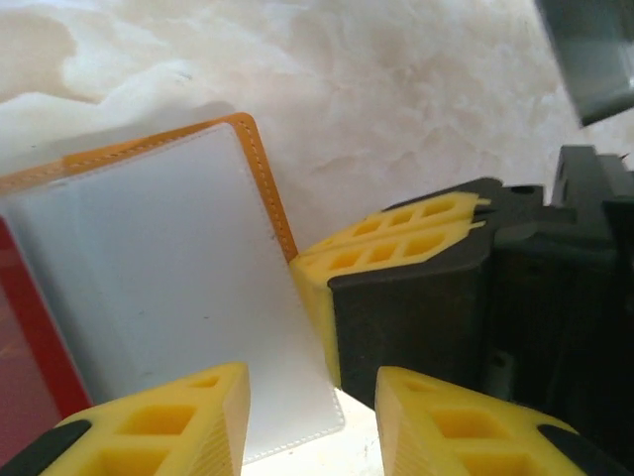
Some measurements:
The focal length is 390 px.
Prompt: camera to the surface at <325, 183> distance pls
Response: 0.160 m

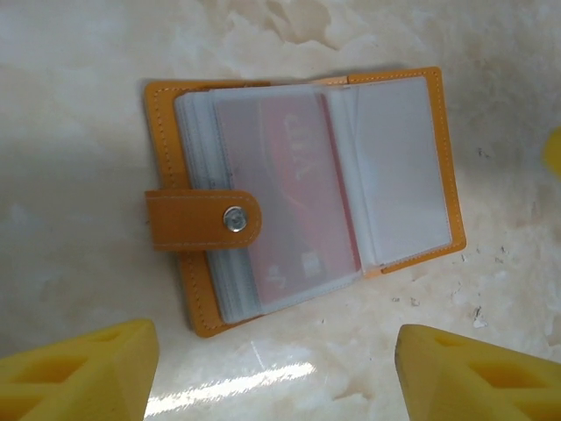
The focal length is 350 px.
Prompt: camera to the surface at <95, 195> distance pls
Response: 0.126 m

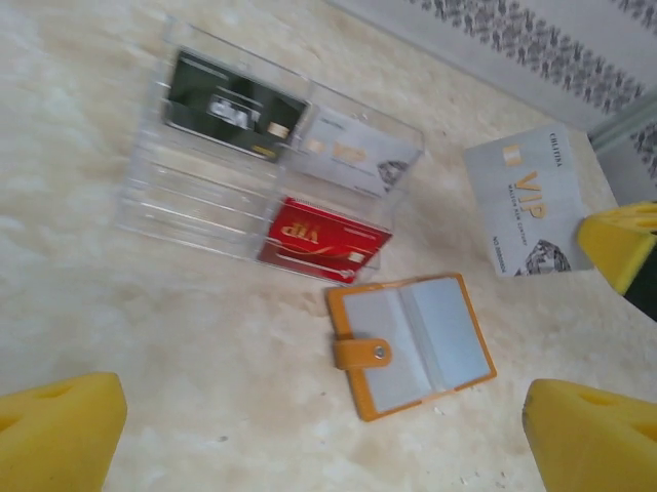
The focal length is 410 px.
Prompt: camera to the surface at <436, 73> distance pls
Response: 0.592 m

